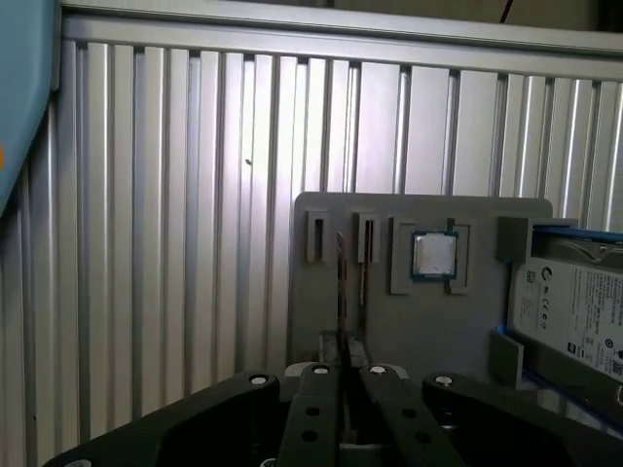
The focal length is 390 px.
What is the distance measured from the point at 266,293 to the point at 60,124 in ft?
0.64

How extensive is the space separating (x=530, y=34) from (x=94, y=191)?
352mm

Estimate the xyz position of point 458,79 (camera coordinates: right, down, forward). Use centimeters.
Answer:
(11.4, -12.4, 29.8)

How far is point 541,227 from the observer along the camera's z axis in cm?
26.4

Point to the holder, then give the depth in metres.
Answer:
[389, 320], 0.300 metres

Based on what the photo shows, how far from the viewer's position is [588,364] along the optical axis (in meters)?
0.22

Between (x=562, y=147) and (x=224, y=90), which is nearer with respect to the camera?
(x=224, y=90)

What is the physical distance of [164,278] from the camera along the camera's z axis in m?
0.29

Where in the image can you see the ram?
(341, 277)

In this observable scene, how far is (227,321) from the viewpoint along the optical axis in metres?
0.30

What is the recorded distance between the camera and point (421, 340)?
30.3 centimetres

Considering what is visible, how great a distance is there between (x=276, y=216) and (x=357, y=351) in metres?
0.17

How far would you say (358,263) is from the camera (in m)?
0.29

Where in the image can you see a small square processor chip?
[433, 256]

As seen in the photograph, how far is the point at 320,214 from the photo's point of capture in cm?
27.2

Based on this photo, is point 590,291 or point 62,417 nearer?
point 590,291

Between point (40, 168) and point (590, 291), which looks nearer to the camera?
point (590, 291)

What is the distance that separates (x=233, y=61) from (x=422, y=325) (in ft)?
0.81

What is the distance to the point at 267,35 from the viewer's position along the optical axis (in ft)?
0.93

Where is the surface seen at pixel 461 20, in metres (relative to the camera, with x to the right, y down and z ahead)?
(0.115, -0.167, 0.292)
